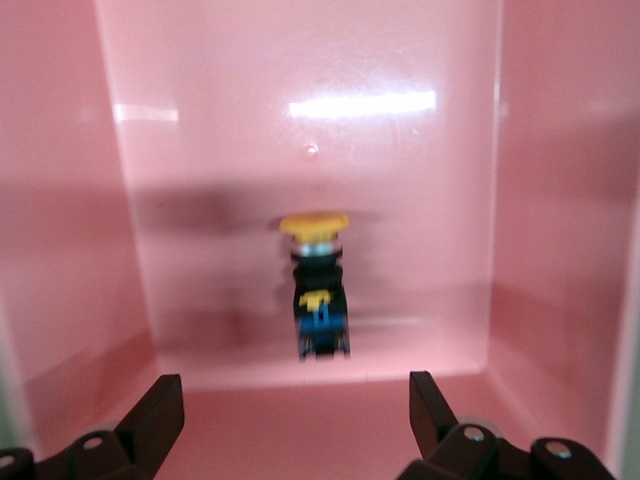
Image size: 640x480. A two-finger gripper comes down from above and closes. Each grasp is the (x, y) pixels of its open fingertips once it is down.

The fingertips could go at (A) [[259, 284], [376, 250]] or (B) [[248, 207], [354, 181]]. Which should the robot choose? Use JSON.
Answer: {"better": "A", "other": "misses"}

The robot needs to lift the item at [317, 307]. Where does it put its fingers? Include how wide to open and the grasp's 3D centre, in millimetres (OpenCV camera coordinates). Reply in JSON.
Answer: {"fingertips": [[275, 288], [362, 279]], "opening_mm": 53, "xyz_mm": [-2, 25, 233]}

